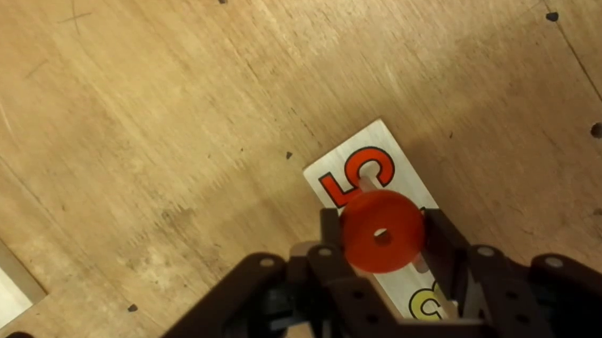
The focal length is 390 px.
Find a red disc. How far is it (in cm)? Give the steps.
Location: (382, 219)
Endpoints: (380, 190), (385, 272)
Size in pixels = sqrt((385 - 380)^2 + (272 - 190)^2) = 82 px
Actual size: about 3.5 cm
Distance from the camera = focal length * actual size / size in pixels = 390 * 3.5 / 82 = 16.6 cm
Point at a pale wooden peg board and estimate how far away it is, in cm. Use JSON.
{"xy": [6, 291], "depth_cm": 23.9}
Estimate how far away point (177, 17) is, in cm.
21.7
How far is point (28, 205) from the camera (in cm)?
24.1
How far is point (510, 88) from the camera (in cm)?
22.0
